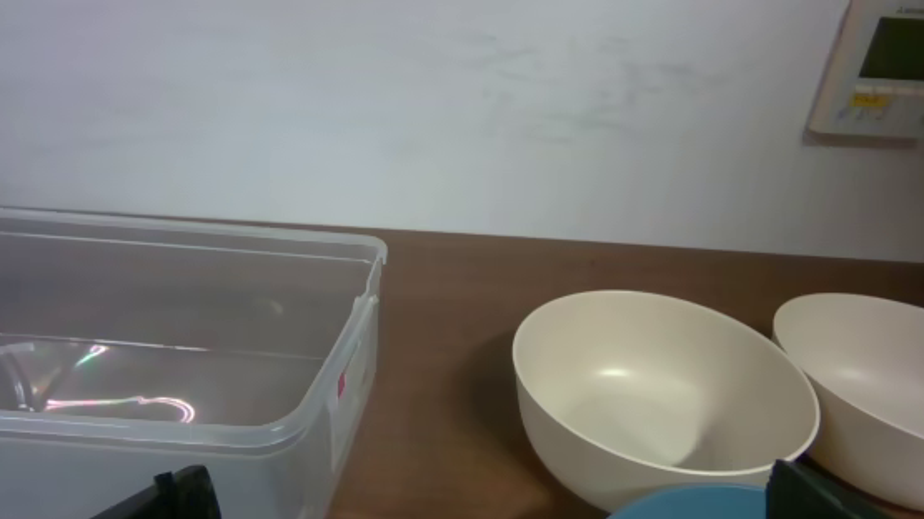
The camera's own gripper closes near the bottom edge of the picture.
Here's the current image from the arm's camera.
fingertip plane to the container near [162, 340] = 27.5cm
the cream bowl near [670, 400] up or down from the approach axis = down
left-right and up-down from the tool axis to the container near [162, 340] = 23.6cm to the left and 12.3cm down
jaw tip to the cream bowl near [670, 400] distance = 31.7cm
